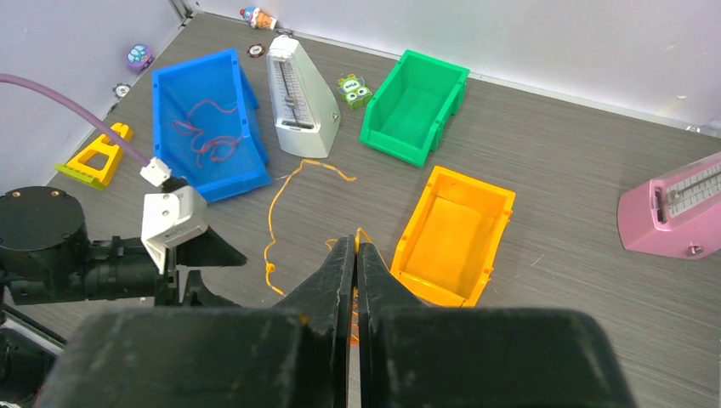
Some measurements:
<question>If the blue bin at 169,94 marks the destination, how far should the green bin at 434,64 travel left/right, up/down and forward/back as the camera sees it? I need it in cm. Count right and up and forward as positive.</question>
<answer>[-47.2, -4.3, 2.9]</answer>
<question>With the silver metronome as the goal, is the required motion of the green bin at 434,64 to the left or to the right in the image?</question>
<answer>left</answer>
<question>To place the blue bin at 169,94 at the orange bin at 502,200, would a person move it down or up in the picture?</question>
<answer>down</answer>
